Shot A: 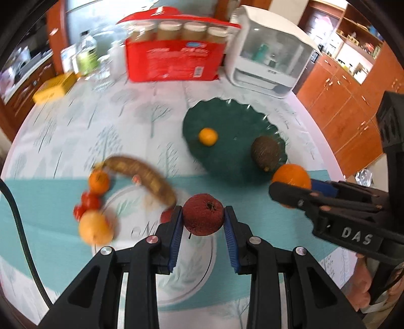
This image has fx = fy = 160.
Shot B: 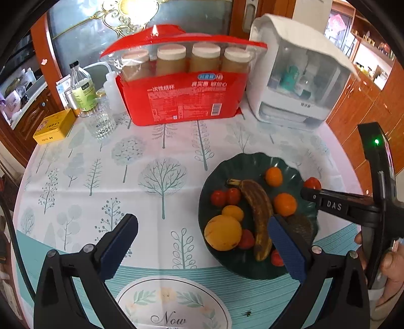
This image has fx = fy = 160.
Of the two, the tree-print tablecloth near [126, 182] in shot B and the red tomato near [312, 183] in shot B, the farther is the tree-print tablecloth.
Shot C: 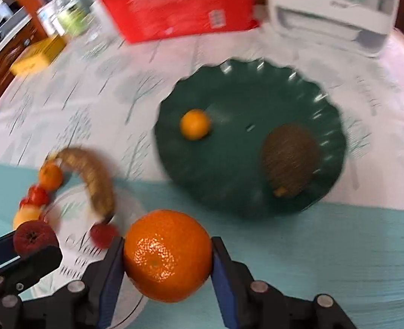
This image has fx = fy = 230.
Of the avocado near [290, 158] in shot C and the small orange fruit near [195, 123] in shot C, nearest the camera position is the avocado.
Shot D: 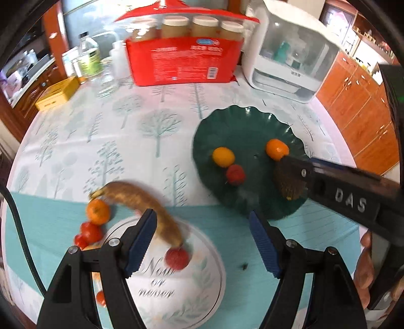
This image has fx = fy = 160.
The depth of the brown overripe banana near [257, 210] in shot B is 0.235m.
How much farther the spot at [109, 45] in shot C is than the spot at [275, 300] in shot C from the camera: 0.405m.
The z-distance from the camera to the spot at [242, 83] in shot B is 0.299m.
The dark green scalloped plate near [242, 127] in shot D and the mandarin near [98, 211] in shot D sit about 0.305m from each other.
